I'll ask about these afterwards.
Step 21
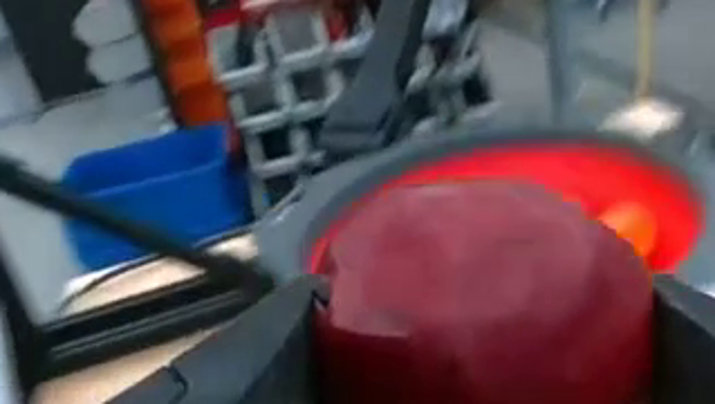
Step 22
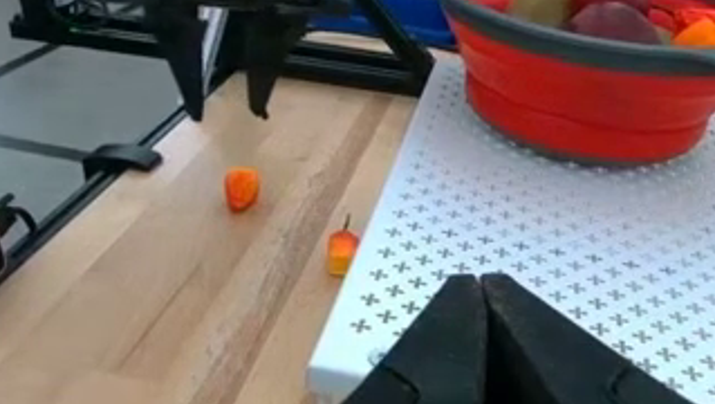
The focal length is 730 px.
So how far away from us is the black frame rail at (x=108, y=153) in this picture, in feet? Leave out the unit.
2.1
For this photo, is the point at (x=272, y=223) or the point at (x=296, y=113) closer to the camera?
point at (x=272, y=223)
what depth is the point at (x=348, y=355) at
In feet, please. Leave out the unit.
0.8
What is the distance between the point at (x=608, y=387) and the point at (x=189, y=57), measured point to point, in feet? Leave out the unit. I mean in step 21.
9.8
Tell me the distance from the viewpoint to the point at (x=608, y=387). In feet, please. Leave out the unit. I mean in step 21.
0.3
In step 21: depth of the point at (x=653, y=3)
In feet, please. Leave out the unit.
14.8
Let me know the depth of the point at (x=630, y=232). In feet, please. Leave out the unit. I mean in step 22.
1.1
